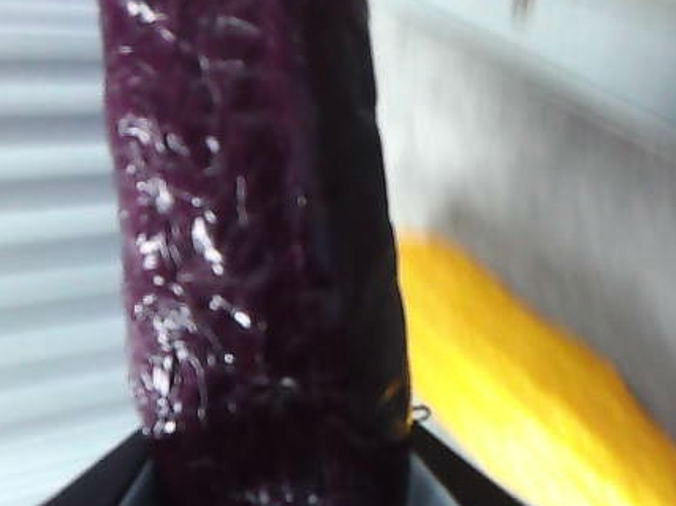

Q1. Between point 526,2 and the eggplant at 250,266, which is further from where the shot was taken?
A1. point 526,2

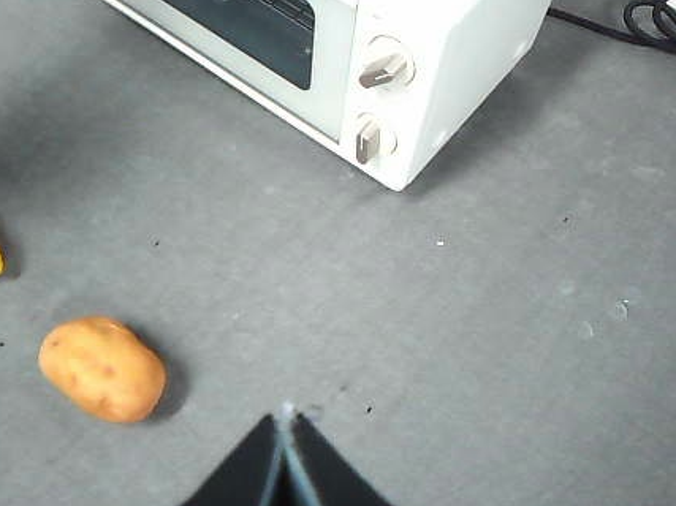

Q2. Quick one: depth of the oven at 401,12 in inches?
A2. ~17.8 inches

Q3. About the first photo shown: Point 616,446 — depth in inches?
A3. ~7.6 inches

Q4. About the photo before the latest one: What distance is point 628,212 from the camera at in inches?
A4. ~8.4 inches

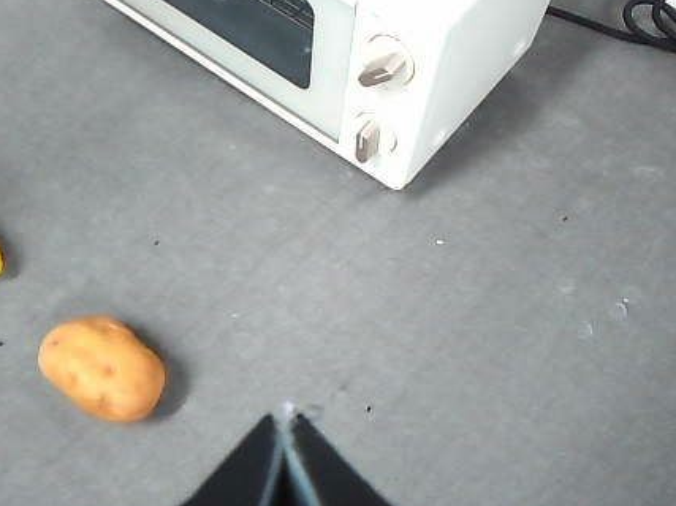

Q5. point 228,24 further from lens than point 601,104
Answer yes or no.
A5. no

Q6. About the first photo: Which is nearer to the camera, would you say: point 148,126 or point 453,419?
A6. point 148,126

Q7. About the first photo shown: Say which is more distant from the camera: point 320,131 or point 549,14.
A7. point 549,14

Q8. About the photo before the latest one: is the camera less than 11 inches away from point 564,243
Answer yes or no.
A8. no

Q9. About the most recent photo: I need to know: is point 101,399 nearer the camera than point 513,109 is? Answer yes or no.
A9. yes

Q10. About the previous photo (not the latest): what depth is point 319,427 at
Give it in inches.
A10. ~20.2 inches

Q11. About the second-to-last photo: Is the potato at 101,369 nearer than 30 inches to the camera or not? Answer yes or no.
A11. yes

